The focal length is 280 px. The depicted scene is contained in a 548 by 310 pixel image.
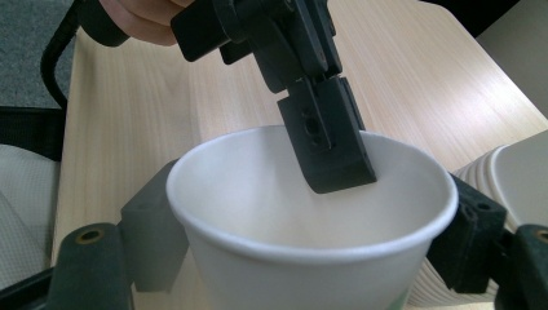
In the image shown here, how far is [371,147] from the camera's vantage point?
0.086 metres

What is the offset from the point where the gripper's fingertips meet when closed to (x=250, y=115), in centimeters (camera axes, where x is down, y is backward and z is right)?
(-4.0, -13.0, -2.9)

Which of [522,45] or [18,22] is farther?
[522,45]

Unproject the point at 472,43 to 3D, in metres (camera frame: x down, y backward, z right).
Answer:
(-0.198, -0.495, 0.353)

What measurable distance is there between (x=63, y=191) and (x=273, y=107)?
0.167 meters

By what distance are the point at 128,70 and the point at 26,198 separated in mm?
130

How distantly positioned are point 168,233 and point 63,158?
0.156m

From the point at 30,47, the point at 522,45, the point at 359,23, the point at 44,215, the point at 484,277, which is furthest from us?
the point at 522,45

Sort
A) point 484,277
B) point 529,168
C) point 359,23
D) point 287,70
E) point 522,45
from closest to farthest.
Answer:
point 484,277, point 287,70, point 529,168, point 359,23, point 522,45

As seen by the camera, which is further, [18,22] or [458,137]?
[18,22]

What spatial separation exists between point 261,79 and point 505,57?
1738 millimetres

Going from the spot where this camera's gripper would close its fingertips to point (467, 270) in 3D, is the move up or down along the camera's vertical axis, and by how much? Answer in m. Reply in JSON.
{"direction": "down", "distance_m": 0.021}

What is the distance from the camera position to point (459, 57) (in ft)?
1.458

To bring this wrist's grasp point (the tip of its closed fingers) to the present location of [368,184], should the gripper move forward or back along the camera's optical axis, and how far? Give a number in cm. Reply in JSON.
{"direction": "back", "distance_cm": 2.7}

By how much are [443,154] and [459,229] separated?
26.9 centimetres

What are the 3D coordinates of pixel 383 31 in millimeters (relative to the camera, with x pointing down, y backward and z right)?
(-180, -409, 161)

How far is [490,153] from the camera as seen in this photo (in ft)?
0.483

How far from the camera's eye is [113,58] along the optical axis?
0.762ft

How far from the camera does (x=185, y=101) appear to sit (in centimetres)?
23.0

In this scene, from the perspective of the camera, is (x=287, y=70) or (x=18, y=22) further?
(x=18, y=22)

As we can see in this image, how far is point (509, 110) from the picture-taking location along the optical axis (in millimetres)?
401

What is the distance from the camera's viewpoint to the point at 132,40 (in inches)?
9.81

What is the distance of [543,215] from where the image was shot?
114mm

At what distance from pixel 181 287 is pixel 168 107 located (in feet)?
0.435

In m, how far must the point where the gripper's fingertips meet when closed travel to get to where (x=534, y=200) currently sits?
0.101

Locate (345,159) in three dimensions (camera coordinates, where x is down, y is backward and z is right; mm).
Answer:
(1, -82, 21)

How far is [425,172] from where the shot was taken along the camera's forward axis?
73 mm
